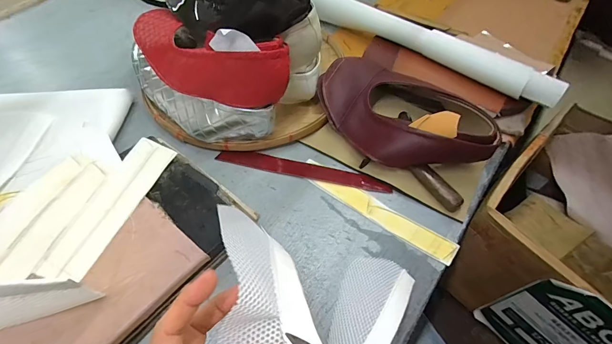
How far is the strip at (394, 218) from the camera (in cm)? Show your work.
Edge pixels: (313, 181), (452, 260)
Actual size ≈ 22.6 cm
Size in the image = √((452 - 313)² + (260 - 181)²) = 160 px
Focal length ≈ 340 px
Distance from the camera = focal length × actual size / size in the image = 340 × 22.6 / 160 = 48.0 cm
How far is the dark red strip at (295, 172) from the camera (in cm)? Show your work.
Edge pixels: (220, 152), (392, 189)
Actual size ≈ 26.7 cm
Size in the image = √((392 - 220)² + (189 - 152)²) = 176 px
Distance from the camera = focal length × actual size / size in the image = 340 × 26.7 / 176 = 51.6 cm
